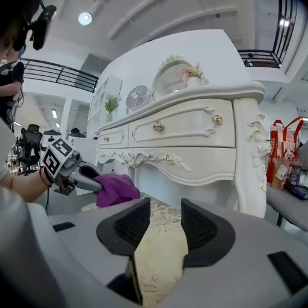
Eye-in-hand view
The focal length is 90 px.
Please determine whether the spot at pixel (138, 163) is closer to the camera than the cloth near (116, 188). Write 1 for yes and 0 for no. 0
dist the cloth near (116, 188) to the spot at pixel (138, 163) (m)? 0.138 meters.
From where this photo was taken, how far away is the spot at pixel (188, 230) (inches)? 3.1 inches.
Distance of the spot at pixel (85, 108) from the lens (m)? 3.184 meters.
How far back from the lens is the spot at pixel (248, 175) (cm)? 13.1 centimeters.
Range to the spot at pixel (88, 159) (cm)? 120.0 centimeters.
